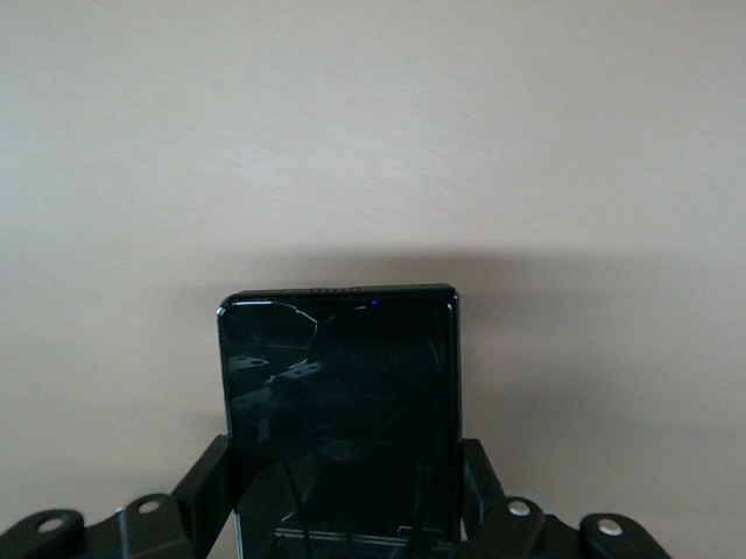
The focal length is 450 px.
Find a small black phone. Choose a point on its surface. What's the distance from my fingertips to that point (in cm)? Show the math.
Where the fingertips would meet: at (348, 455), depth ≈ 16.4 cm
Small black phone: at (343, 377), depth ≈ 13.0 cm
Ahead = object depth - fingertip depth = 13.0 - 16.4 = -3.4 cm
Right of the fingertips ≈ 0.1 cm
Down from the fingertips ≈ -3.5 cm
Straight-line distance = sqrt(ahead^2 + right^2 + down^2) = sqrt((-3.4)^2 + 0.1^2 + (-3.5)^2) = 4.9 cm
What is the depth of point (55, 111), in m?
0.177
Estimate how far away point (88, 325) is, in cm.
19.0
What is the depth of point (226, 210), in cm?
18.0
